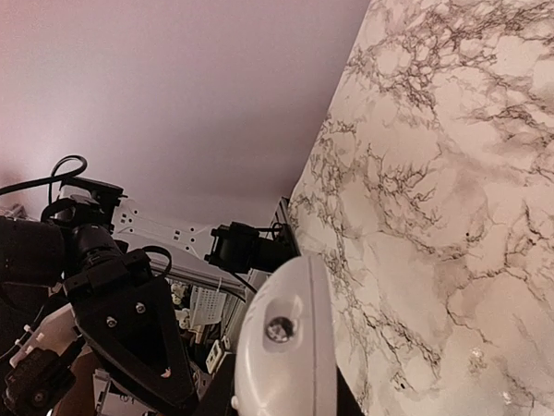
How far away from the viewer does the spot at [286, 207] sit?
74.7 cm.
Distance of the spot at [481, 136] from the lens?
22.8 cm.
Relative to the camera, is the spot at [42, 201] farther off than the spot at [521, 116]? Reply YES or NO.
YES.
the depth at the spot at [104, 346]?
15.0 cm.
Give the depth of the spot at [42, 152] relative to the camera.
66.5 cm.
